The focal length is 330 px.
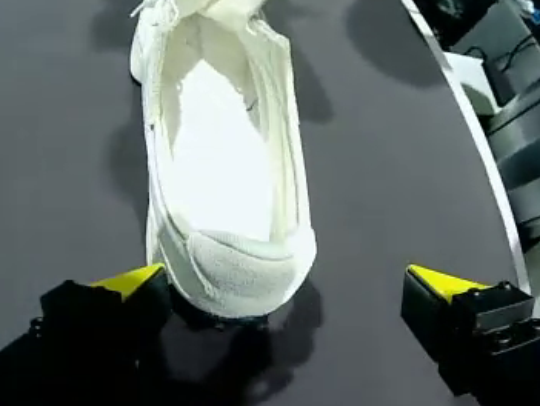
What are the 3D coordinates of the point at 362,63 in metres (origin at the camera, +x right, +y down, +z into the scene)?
(0.101, -0.152, 0.326)

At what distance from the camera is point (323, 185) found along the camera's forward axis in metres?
0.265

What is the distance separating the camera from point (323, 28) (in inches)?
12.80

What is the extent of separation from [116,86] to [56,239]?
0.130 m

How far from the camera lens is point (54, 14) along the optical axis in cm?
23.1

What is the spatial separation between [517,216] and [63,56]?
842 millimetres

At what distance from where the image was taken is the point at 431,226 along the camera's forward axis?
28.7cm

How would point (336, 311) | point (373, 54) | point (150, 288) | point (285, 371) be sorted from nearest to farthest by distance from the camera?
1. point (150, 288)
2. point (285, 371)
3. point (336, 311)
4. point (373, 54)

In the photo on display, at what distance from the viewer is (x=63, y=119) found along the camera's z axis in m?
0.214

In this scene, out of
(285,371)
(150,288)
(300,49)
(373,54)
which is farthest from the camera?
(373,54)

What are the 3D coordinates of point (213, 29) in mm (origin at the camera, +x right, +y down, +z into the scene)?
(-37, -102, 174)

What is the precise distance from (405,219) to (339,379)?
15.3 cm

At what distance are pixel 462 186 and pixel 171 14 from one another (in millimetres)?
329

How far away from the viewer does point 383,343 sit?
0.240 metres

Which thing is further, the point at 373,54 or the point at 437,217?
the point at 373,54

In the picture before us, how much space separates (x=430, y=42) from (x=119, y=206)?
0.450m

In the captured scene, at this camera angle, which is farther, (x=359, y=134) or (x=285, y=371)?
(x=359, y=134)

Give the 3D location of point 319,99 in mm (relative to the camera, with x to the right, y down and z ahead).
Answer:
(45, -97, 291)

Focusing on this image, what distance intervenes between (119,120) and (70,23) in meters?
0.129

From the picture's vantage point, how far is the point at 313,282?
239mm

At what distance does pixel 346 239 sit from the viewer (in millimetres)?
257

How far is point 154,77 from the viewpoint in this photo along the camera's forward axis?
0.456ft
